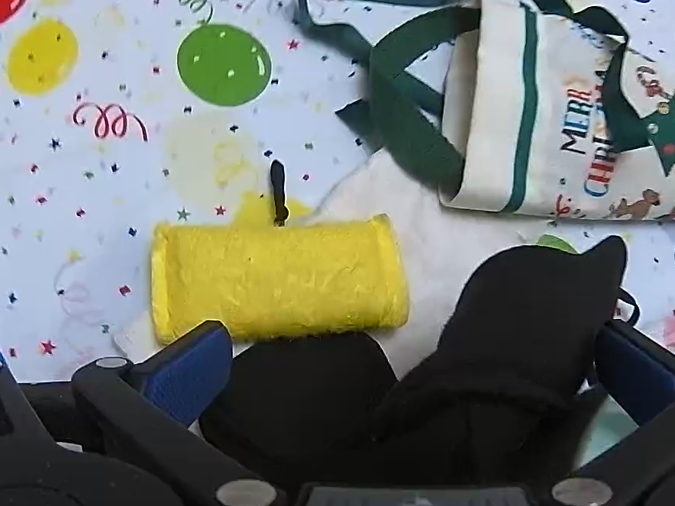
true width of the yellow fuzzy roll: 1.5 in
